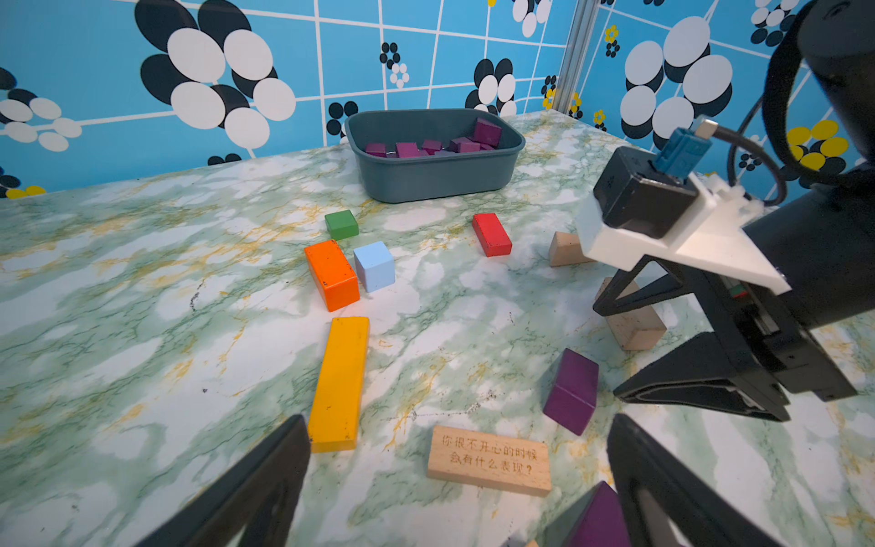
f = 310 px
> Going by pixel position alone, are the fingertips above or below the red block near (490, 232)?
Below
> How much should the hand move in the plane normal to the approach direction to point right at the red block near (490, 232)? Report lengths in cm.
Right: 5 cm, down: 5 cm
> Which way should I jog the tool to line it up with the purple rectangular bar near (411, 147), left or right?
Left
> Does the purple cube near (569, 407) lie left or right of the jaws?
Right
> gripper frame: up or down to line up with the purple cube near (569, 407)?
Down
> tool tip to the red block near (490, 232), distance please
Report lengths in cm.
28 cm
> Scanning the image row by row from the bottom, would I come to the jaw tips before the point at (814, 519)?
No
